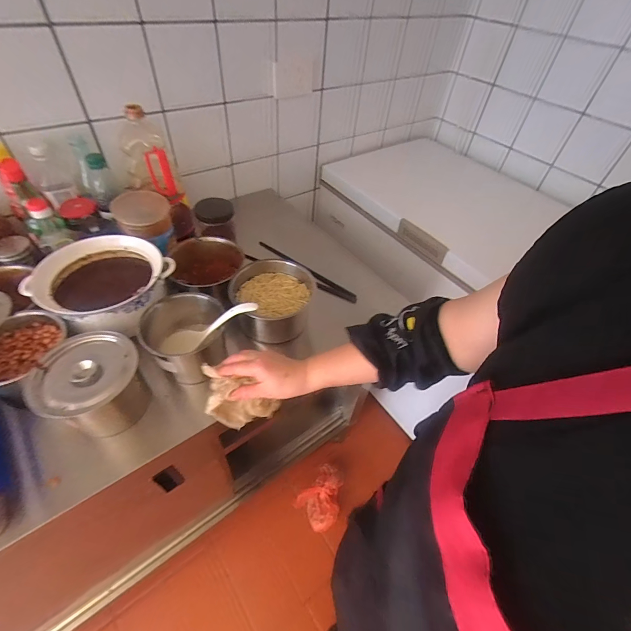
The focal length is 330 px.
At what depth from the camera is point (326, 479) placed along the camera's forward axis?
1.111 m

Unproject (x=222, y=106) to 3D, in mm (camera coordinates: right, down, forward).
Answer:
(-208, -470, 742)

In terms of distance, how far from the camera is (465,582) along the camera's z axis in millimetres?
177

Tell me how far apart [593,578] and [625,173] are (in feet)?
3.353

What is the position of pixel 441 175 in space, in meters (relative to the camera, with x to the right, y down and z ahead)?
(0.418, -0.465, 1.098)

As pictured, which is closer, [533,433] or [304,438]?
[533,433]

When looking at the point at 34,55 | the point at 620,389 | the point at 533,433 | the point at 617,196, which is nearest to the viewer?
the point at 620,389

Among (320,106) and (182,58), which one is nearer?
(182,58)

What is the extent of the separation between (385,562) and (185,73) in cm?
84.7

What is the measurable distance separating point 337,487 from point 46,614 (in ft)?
2.517

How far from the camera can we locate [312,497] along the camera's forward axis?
109.4 cm

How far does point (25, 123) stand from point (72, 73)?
11.9 centimetres

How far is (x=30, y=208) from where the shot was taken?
532mm

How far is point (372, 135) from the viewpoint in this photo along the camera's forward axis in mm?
1047

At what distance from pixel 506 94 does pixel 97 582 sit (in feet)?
5.282

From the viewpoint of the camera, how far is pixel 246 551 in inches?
40.59

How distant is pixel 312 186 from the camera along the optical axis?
3.509ft

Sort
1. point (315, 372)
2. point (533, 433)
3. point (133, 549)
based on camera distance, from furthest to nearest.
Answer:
point (133, 549)
point (315, 372)
point (533, 433)

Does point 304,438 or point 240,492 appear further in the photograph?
point 304,438

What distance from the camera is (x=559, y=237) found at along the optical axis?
0.774 ft

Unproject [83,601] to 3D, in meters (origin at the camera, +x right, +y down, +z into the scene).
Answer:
(-0.542, 0.668, 0.774)

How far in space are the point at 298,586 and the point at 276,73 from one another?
1377 millimetres

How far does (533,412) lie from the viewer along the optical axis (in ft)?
0.639
